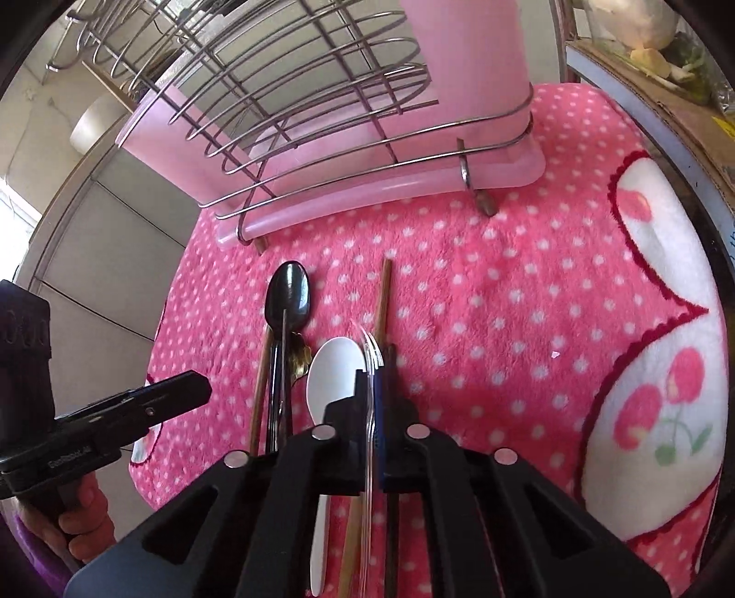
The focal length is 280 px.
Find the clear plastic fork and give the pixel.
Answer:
(370, 350)

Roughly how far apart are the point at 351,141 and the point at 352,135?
0.01 metres

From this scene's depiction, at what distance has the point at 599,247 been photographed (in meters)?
0.12

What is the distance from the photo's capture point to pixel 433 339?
143mm

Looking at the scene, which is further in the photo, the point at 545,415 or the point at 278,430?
the point at 278,430

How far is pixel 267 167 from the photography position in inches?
8.45

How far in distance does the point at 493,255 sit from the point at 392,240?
0.07 metres

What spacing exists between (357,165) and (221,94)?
3.028 ft

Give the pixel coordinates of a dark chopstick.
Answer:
(391,364)

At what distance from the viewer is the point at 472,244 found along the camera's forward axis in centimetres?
15.6

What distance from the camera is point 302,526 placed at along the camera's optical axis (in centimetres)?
4.6

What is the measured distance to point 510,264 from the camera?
0.14 metres

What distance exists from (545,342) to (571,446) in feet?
0.17

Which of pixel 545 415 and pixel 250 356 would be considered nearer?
pixel 545 415

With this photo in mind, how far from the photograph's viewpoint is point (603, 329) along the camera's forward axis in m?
0.10

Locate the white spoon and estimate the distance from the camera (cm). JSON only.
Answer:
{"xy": [333, 373], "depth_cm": 14.8}

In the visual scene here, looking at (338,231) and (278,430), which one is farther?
(338,231)

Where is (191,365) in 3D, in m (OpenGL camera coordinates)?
(-0.164, -0.055, -0.217)

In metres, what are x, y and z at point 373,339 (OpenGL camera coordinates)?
(0.002, -0.018, -0.151)

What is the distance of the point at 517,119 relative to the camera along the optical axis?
11.1cm
